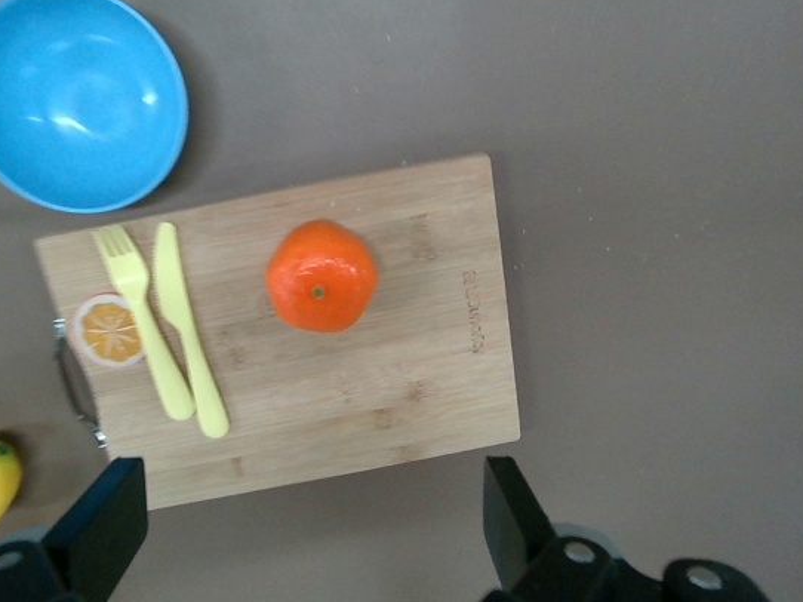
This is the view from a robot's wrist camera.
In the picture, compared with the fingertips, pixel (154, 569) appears lower.
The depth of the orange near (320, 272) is 0.363 m.
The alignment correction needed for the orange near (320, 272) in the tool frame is 0.010 m to the left and 0.032 m up.
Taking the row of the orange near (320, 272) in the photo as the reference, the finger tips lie below it.
